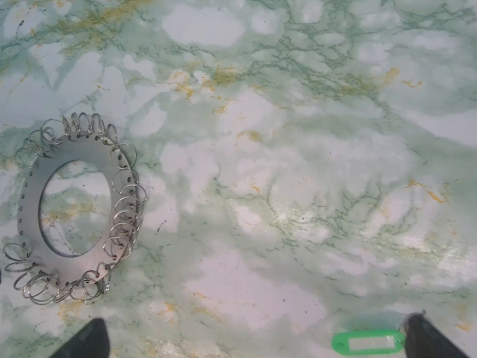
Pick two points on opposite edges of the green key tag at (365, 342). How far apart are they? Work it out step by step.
Real size: about 4.8 cm
Opposite edges: (331, 344), (404, 340)
Size in the image = sqrt((404 - 331)^2 + (344 - 340)^2) = 73 px
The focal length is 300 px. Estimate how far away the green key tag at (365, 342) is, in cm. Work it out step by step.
Distance from the camera = focal length * real size / size in the image = 300 * 4.8 / 73 = 19.7 cm
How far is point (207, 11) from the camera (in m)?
0.284
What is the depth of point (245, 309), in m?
0.235
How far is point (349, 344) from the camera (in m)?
0.208
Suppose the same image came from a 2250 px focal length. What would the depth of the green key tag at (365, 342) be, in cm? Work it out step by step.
Distance from the camera = focal length * real size / size in the image = 2250 * 4.8 / 73 = 147.9 cm
